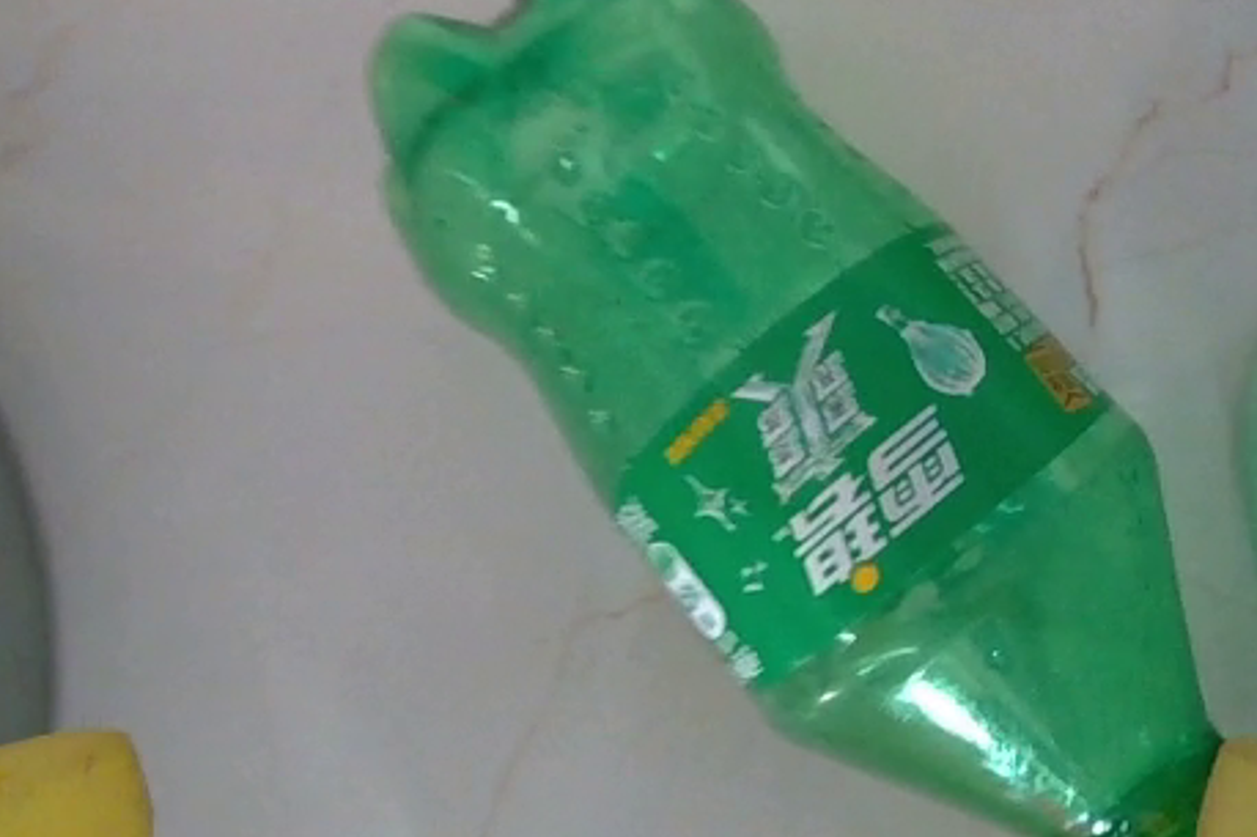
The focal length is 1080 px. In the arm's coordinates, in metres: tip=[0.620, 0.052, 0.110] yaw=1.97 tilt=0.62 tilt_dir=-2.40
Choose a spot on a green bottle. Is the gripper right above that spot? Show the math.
Green bottle: at (805, 484)
Where the gripper would land: (750, 716)
Error right in the image ≈ 0.008 m
Error up in the image ≈ 0.028 m
Image right, in the arm's axes = (cos(yaw), sin(yaw)) = (cos(1.97), sin(1.97)) = (-0.389, 0.921)
Image up, in the arm's axes = (-sin(yaw), cos(yaw)) = (-0.921, -0.389)
Move = error right · image right + error up · image up = 0.008 · (-0.389, 0.921) + 0.028 · (-0.921, -0.389) = (-0.029, -0.004) m
Goal = tip + move = (0.620, 0.052) + (-0.029, -0.004) = (0.591, 0.048) m
Length of the move = √((-0.029)² + (-0.004)²) = 0.029 m
Lined up (within 0.02 m)? 0.029 ≥ 0.02, so no
